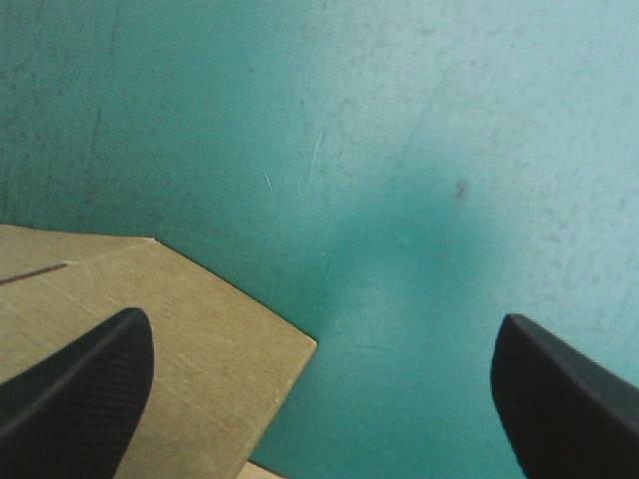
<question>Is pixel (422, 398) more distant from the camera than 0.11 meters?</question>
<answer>yes</answer>
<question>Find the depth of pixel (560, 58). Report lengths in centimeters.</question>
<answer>21.8 centimeters</answer>
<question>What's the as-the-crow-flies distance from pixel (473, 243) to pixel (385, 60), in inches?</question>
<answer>3.8 inches</answer>
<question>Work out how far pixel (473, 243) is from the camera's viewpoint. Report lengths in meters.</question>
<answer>0.232 meters</answer>
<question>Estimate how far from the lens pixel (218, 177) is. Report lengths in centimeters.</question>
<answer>25.6 centimeters</answer>
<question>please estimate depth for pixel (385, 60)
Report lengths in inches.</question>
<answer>9.2 inches</answer>
